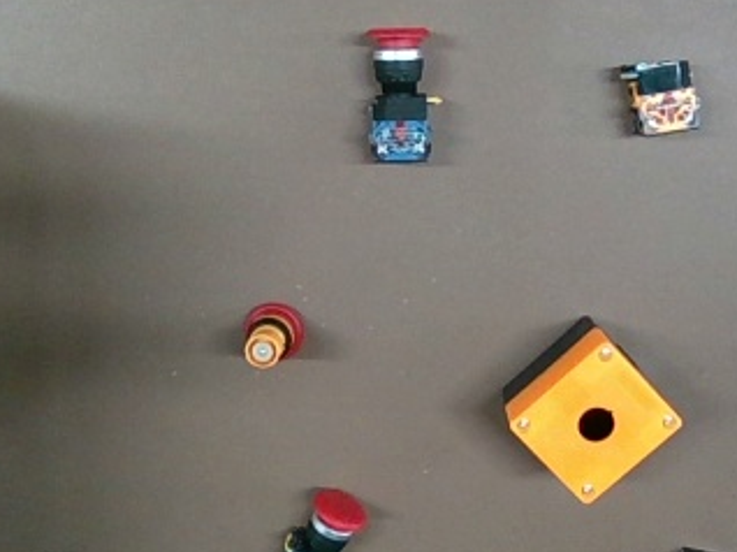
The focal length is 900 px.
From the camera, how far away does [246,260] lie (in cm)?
58.2

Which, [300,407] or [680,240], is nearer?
[680,240]

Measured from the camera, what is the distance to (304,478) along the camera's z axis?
61.1 cm

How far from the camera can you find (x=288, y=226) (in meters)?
0.576

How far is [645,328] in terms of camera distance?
0.575 metres

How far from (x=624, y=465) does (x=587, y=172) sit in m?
0.181

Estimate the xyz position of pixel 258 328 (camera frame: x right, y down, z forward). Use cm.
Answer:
(-6.7, 3.2, 55.8)

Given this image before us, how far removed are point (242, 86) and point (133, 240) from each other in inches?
4.75

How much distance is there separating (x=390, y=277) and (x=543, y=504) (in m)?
0.189

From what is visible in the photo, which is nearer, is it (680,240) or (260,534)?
(680,240)

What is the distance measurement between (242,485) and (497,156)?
27.9cm

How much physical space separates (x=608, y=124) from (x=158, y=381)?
1.098 ft

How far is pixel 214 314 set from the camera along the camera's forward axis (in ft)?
1.938

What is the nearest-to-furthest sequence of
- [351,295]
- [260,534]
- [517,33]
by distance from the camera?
[517,33] < [351,295] < [260,534]

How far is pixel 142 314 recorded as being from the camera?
594 millimetres

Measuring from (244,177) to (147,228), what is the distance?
0.234 ft

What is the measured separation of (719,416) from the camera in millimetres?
584

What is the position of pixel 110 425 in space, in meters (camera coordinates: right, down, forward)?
(-0.172, 0.100, 0.611)

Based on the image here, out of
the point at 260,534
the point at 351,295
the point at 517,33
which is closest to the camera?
the point at 517,33

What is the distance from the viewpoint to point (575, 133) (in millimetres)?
552

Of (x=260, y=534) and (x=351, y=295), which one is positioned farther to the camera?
(x=260, y=534)

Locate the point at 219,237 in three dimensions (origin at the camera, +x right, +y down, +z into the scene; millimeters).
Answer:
(-95, -24, 580)

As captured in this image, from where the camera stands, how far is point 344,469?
608mm
